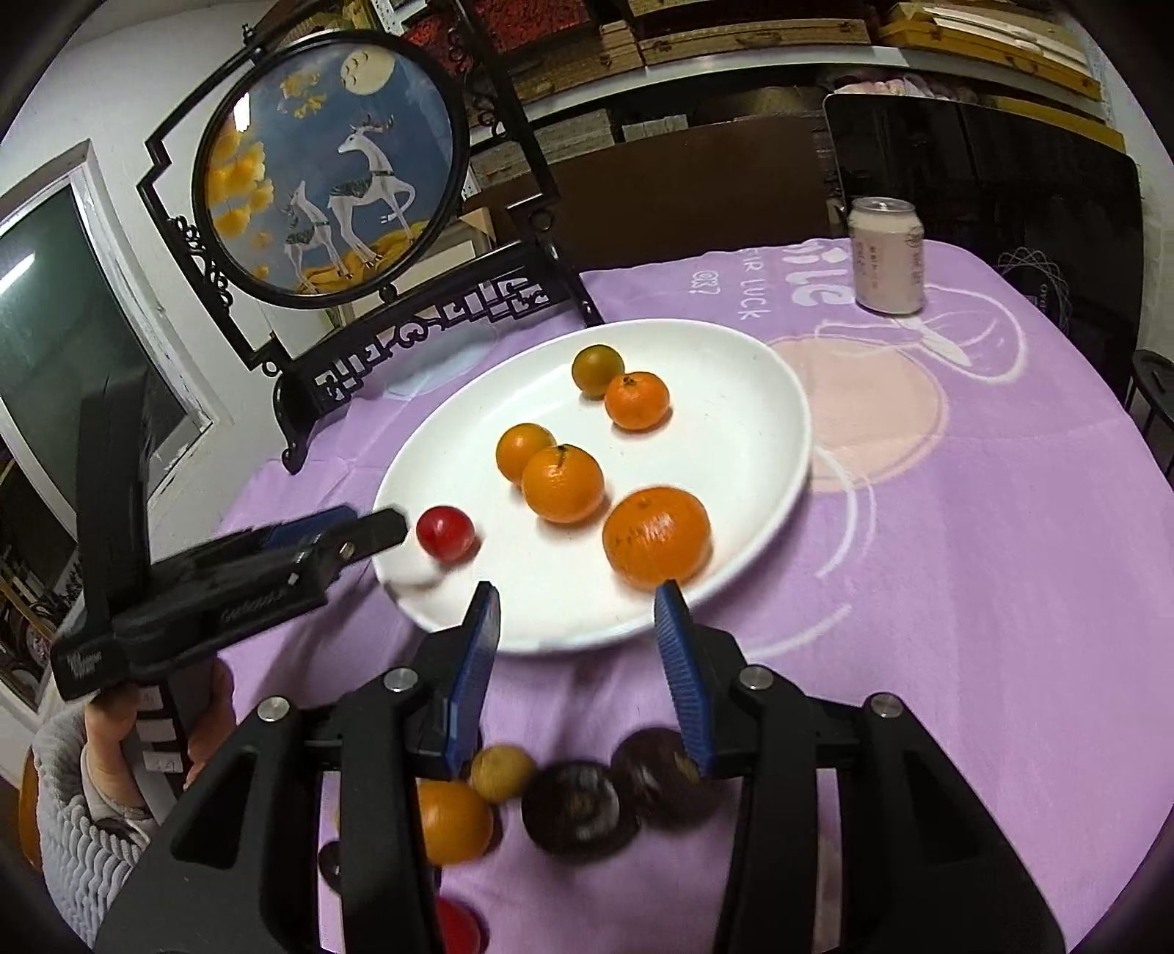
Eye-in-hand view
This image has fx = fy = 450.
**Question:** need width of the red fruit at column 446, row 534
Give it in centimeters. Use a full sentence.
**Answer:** The physical width of the red fruit at column 446, row 534 comes out to 3 centimeters.

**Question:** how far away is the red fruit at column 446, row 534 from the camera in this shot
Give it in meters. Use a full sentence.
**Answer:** From where the picture was taken, the red fruit at column 446, row 534 is about 0.23 meters away.

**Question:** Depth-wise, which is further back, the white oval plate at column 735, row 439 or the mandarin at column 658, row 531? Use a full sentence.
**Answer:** Of the white oval plate at column 735, row 439 and the mandarin at column 658, row 531, the one farther from the camera is the white oval plate.

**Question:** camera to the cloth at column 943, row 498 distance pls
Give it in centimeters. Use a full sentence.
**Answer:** From the lens, the cloth at column 943, row 498 is about 17 centimeters away.

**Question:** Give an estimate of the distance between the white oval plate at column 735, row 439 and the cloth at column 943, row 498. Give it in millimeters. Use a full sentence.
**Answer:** The distance from the white oval plate at column 735, row 439 to the cloth at column 943, row 498 is 120 millimeters.

